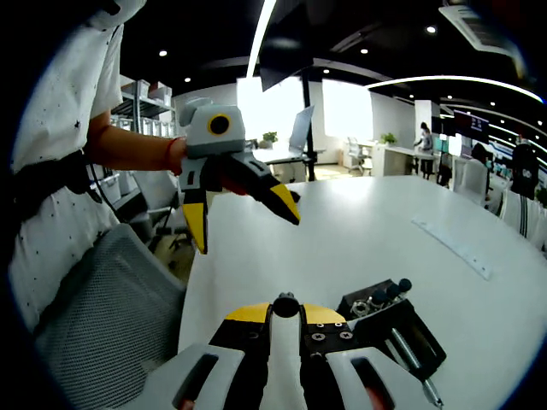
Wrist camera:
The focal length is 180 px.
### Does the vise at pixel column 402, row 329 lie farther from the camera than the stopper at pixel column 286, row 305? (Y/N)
Y.

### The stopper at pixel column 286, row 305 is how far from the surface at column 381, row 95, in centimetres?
Approximately 654.4 centimetres.

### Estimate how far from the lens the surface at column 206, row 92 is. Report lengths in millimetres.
Approximately 3456 millimetres.

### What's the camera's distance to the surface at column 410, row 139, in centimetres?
Approximately 477.4 centimetres.

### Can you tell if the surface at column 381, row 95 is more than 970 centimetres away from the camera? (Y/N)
N.

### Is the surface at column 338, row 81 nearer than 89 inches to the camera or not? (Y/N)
N.

